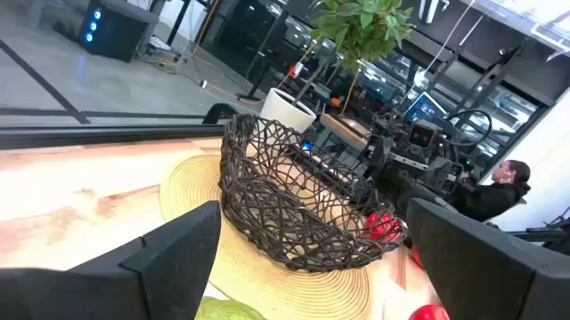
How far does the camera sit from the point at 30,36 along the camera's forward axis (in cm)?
261.2

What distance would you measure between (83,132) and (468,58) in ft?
17.048

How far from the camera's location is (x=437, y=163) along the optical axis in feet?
1.777

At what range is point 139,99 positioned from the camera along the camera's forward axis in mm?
2795

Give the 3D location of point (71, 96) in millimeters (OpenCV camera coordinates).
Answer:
(-1638, -506, 2163)

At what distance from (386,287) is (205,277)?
1.574 ft

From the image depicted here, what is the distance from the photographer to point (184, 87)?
3.883 metres

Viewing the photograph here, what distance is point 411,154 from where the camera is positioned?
586mm

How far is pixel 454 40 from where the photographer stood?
14.161ft

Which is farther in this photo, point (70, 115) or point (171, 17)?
point (171, 17)

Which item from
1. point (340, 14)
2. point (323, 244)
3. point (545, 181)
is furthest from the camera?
point (545, 181)

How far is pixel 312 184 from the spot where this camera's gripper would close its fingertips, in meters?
0.488

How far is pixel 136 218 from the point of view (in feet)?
1.048

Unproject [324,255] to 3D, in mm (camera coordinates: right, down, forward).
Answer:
(45, 113, 351)

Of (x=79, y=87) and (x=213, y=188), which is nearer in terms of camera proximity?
(x=213, y=188)

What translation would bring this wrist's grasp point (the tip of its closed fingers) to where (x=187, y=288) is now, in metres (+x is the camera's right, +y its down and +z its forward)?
(-0.038, 0.016, -0.029)

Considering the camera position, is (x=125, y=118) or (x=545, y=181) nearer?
(x=125, y=118)

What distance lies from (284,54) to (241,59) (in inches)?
32.46

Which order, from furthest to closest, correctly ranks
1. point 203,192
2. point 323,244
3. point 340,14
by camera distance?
1. point 340,14
2. point 203,192
3. point 323,244

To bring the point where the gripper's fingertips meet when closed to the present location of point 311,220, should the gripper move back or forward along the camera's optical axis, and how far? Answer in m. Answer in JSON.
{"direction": "forward", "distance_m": 0.197}

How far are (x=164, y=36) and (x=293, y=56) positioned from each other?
2.136m

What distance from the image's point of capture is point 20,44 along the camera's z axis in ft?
7.816

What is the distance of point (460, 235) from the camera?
0.077 m

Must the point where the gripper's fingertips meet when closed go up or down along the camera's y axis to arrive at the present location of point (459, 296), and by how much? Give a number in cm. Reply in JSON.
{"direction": "down", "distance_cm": 1.7}

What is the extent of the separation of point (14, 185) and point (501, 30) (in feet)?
17.723

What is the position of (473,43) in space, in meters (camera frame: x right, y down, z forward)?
(2.765, -1.791, 4.257)

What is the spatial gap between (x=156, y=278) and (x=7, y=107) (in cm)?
231.5
